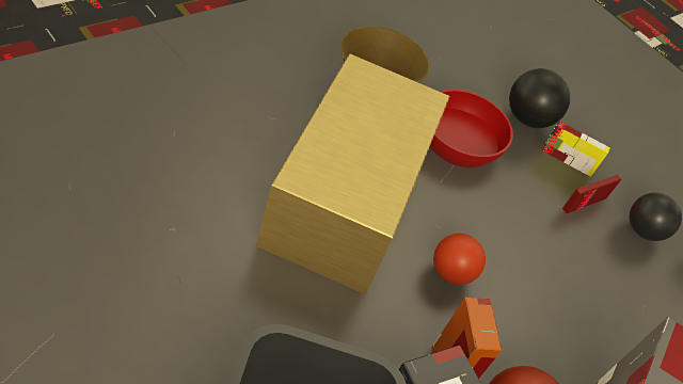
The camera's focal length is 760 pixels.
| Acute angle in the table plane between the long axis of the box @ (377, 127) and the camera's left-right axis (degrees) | 70 |
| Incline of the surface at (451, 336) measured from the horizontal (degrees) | 90 |
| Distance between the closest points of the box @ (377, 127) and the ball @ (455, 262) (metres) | 0.036 |
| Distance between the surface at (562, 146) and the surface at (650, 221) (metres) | 0.106 |
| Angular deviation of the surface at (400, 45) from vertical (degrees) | 29 |
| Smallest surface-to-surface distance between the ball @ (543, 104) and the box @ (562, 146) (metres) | 0.007 |
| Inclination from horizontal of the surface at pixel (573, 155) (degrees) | 90 |
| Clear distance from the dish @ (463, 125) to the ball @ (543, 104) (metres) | 0.017 |
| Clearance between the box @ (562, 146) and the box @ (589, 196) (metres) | 0.021 |
